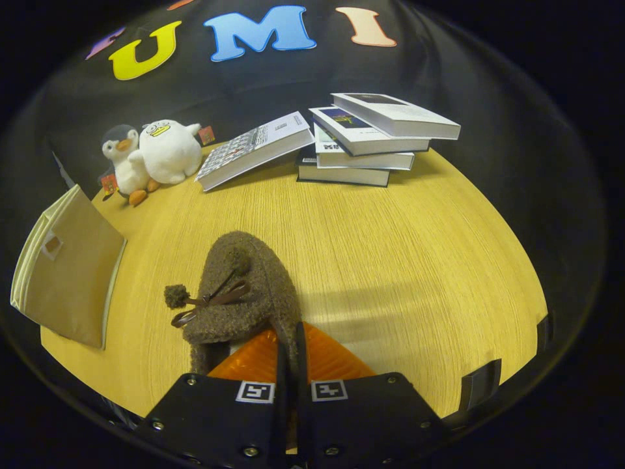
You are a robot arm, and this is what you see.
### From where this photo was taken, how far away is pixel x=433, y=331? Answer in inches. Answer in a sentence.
From the viewpoint of this photo, pixel x=433, y=331 is 7.2 inches away.

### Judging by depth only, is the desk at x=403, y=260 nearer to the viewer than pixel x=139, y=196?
yes

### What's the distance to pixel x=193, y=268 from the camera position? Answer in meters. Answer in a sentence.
Pixel x=193, y=268 sits 0.267 meters from the camera.

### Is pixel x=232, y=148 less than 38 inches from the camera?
yes

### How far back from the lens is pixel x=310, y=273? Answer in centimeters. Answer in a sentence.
The camera is separated from pixel x=310, y=273 by 24.8 centimeters.

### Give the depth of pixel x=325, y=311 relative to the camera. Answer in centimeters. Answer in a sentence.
Seen from the camera, pixel x=325, y=311 lies at a depth of 21.6 centimeters.

